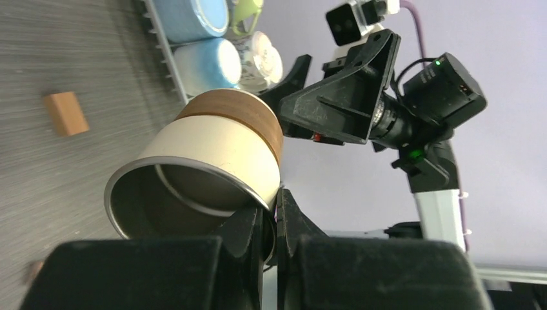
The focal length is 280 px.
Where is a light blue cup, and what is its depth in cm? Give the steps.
Pixel: (194, 19)
Edges: (160, 21), (228, 21)
Apparent size = 228 - 160 = 68 px
Real size: about 11.0 cm
Distance = focal length * real size / apparent size = 280 * 11.0 / 68 = 45.3 cm
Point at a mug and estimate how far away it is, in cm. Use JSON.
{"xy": [208, 62], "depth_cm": 44.2}
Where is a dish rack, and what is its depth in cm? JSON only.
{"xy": [166, 46], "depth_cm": 43.1}
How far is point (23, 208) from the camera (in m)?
0.304
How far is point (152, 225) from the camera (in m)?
0.146
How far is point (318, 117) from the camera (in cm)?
22.3
